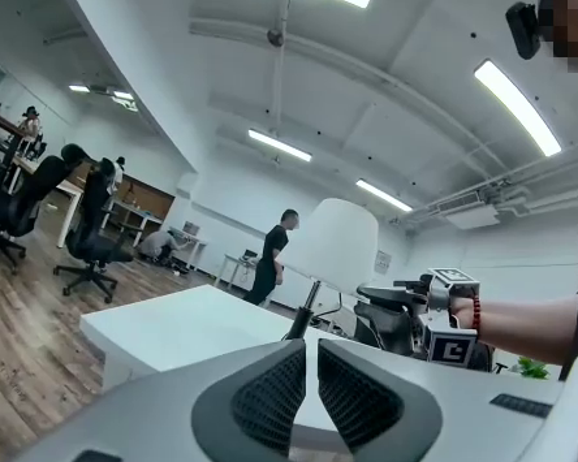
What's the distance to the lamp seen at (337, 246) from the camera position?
The depth is 35.0 centimetres.
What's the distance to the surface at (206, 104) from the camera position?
The depth is 357.3 centimetres.
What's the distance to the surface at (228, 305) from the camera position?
The depth is 67.8 centimetres.
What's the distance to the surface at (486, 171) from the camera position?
The depth is 211.7 centimetres.
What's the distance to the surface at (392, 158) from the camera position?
The depth is 327.5 centimetres.
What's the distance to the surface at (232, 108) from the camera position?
The depth is 362.2 centimetres.
